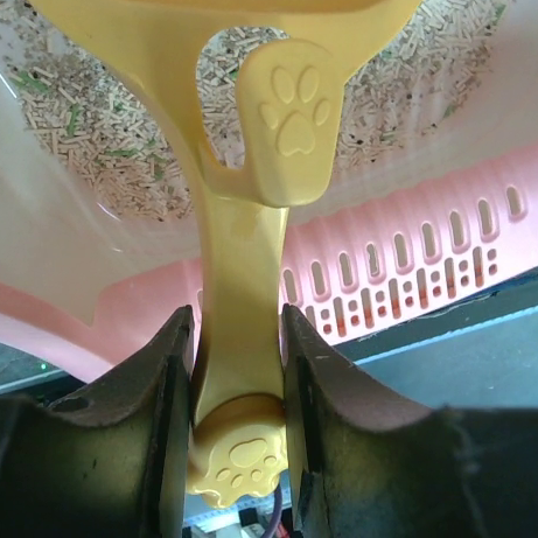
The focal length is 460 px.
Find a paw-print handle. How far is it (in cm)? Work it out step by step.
Pixel: (290, 85)
Endpoints: (279, 207), (294, 40)
Apparent size = √((294 - 279)² + (207 - 40)²) = 168 px
Real size ≈ 3.1 cm
Distance = focal length · real size / apparent size = 460 · 3.1 / 168 = 8.5 cm
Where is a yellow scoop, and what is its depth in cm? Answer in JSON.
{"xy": [147, 27], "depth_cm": 8.3}
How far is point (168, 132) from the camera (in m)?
0.10
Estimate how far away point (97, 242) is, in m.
0.24
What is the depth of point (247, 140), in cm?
8.7
